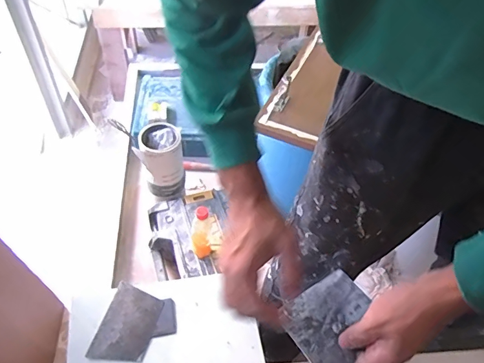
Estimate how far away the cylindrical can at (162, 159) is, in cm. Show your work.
Endpoints: (156, 122), (164, 197)
Physical size ≈ 22.7 cm
Apparent size = √((164 − 156)² + (197 − 122)²) = 75 px
Focal length ≈ 420 px
Depth = focal length × physical size / apparent size = 420 × 22.7 / 75 = 127.1 cm
